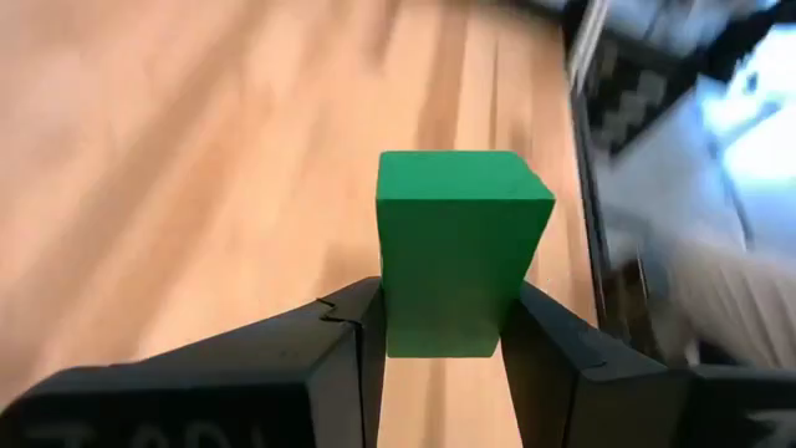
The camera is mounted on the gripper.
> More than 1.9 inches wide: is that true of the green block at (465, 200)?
No
